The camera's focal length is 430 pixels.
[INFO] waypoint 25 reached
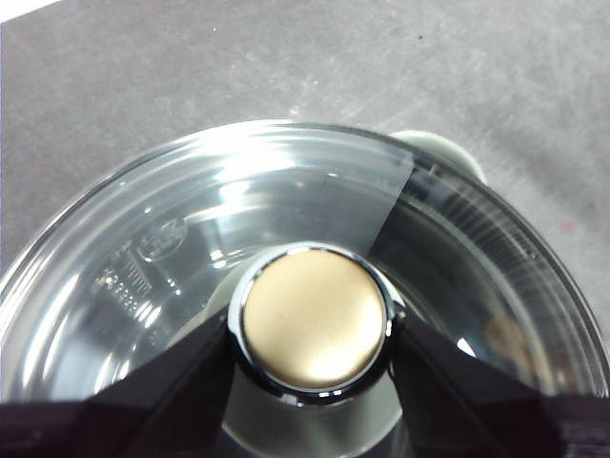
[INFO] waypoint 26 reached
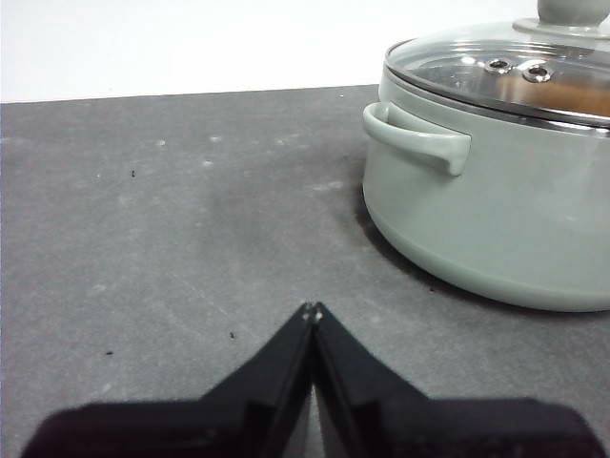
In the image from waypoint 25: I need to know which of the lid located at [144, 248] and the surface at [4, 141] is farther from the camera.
the surface at [4, 141]
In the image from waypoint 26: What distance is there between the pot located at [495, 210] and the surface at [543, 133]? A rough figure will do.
5 centimetres
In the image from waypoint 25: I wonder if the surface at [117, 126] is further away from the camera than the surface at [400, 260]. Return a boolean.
true
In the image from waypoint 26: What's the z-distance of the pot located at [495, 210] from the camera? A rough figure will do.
25 centimetres
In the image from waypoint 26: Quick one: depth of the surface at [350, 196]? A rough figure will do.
42 centimetres
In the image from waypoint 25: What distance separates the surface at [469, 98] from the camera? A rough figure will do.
45 centimetres
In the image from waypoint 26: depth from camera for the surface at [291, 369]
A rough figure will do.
9 centimetres
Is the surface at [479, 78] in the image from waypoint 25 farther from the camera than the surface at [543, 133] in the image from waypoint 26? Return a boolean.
true
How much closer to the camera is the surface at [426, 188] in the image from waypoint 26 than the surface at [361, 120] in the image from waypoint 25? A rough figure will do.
15 centimetres
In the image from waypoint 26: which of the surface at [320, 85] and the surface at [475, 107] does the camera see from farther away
the surface at [320, 85]
